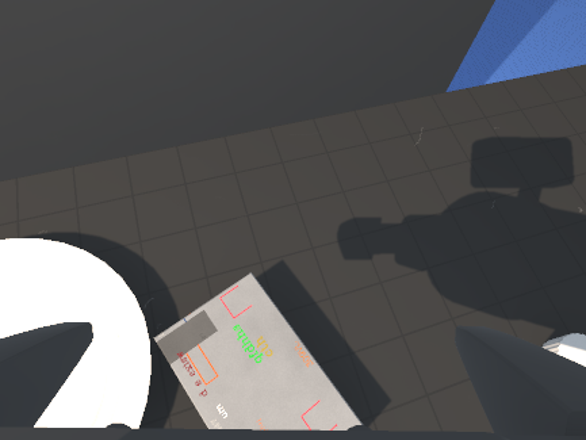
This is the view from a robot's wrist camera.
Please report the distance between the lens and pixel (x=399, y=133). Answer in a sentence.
The range from the camera to pixel (x=399, y=133) is 0.366 m.
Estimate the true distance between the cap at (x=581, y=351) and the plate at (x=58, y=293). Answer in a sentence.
From the cap at (x=581, y=351) to the plate at (x=58, y=293) it is 0.343 m.
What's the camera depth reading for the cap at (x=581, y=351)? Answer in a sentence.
The camera depth at the cap at (x=581, y=351) is 0.268 m.
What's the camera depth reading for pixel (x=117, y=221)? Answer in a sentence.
Along the camera's viewing axis, pixel (x=117, y=221) is 0.314 m out.
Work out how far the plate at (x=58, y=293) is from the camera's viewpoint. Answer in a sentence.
The camera is separated from the plate at (x=58, y=293) by 0.280 m.
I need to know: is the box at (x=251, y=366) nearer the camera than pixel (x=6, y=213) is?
Yes
